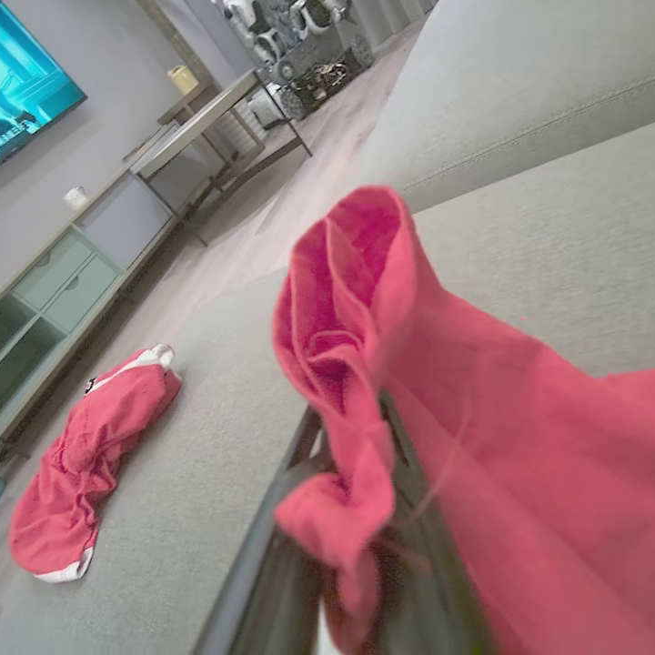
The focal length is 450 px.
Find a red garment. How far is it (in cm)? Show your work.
Location: (129, 397)
Endpoints: (33, 573), (147, 350)
Size in pixels = √((147 - 33)² + (573 - 350)²) = 250 px
Physical size ≈ 22.1 cm
Distance from the camera = focal length × physical size / size in pixels = 450 × 22.1 / 250 = 39.8 cm
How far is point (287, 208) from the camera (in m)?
1.922
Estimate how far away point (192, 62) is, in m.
3.010
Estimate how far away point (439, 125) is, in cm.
57.3
